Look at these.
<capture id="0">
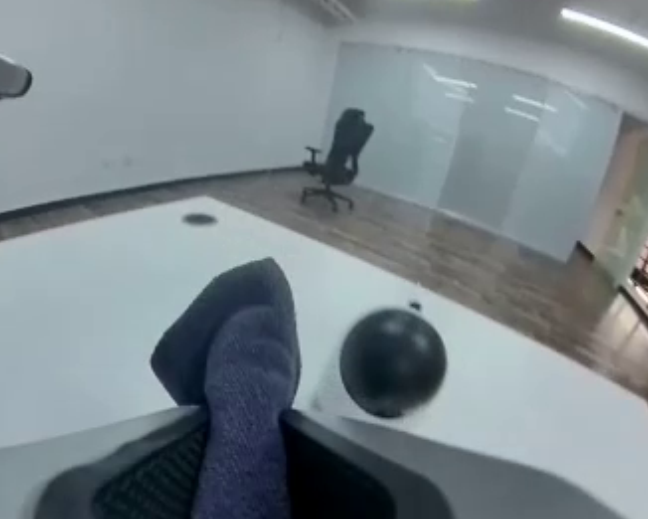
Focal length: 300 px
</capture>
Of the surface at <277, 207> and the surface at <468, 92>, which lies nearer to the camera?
Looks like the surface at <277, 207>.

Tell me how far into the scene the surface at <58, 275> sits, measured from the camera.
Roughly 0.27 meters from the viewpoint.

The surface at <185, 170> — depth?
3.07 meters.

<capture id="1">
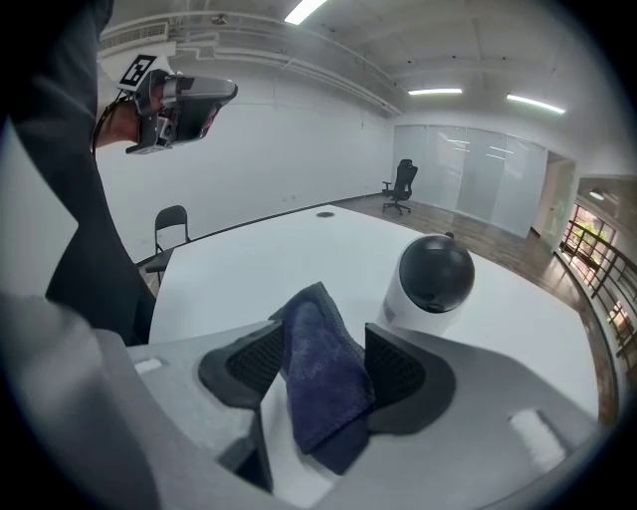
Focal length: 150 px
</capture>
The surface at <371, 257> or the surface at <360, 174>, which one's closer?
The surface at <371, 257> sits closer.

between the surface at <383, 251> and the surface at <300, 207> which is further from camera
The surface at <300, 207> sits farther back.

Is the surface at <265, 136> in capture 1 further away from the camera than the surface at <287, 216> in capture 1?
Yes

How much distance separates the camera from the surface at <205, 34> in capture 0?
Roughly 2.53 meters from the viewpoint.

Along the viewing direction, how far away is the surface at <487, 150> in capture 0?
About 3.99 meters.

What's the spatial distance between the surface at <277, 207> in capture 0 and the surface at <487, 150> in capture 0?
Straight line: 3.08 meters.

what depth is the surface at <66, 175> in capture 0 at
1.91 meters or so.

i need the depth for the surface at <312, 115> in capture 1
Around 2.29 meters.

